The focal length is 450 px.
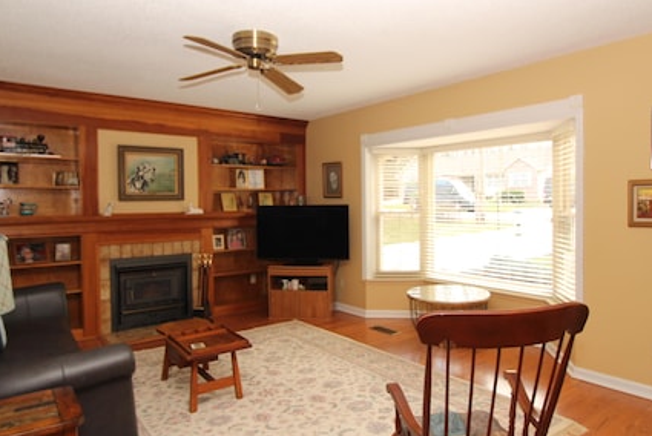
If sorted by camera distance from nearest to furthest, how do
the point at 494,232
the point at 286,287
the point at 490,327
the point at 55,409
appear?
the point at 490,327
the point at 55,409
the point at 494,232
the point at 286,287

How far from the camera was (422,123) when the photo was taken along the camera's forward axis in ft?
15.5

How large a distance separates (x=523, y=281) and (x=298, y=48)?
3101mm

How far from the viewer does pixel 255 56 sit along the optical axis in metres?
2.68

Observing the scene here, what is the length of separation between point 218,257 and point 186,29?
3.47 m

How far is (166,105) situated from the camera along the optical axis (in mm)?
5171

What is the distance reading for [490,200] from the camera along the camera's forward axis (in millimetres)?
4784

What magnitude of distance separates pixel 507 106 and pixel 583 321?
2893 mm

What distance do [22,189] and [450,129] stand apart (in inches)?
171

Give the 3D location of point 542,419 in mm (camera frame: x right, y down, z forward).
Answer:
(759, 707, 1548)

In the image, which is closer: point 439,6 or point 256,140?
point 439,6

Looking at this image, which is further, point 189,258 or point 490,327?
point 189,258

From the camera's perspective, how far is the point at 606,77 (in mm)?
3265

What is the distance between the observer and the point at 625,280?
3.22m

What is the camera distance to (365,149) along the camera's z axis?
17.9 feet

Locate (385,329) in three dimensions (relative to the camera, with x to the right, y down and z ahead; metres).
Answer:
(0.66, 1.21, 4.88)

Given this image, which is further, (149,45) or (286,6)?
(149,45)

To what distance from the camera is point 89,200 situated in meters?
4.78

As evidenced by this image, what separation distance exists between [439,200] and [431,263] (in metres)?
0.75

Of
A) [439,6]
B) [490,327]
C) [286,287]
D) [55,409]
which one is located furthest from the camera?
[286,287]

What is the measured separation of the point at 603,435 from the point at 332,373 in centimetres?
190

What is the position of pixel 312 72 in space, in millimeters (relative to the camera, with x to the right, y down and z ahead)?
(-115, -1280, 4044)

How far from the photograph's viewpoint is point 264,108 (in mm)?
5535
